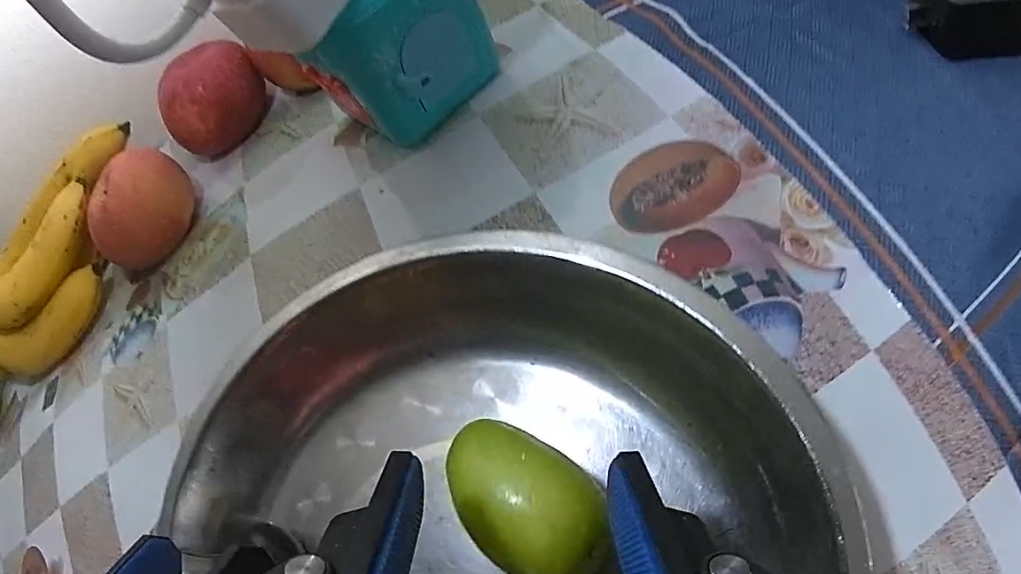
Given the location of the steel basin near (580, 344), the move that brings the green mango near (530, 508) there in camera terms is 1.8 centimeters right, 4.1 centimeters up and 4.3 centimeters forward.
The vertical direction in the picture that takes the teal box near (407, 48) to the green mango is down.
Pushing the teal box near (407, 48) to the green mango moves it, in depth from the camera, closer
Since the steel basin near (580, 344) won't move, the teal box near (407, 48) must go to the right in the image to meet it.
